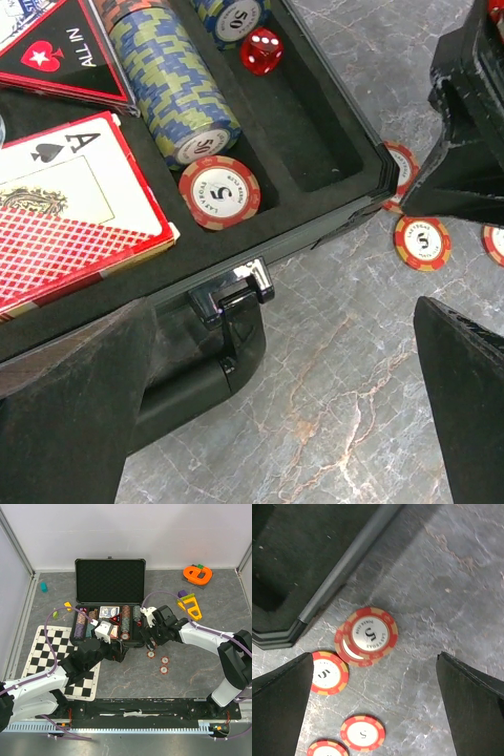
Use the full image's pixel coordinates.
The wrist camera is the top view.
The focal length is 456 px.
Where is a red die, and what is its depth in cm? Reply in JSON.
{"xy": [261, 49], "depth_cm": 24.7}
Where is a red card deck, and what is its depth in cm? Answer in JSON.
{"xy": [22, 226], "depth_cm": 17.3}
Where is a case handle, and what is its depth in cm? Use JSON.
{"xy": [235, 334], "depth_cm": 20.7}
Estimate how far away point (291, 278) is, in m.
0.264
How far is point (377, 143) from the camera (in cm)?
23.7
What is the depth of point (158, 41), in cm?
20.3
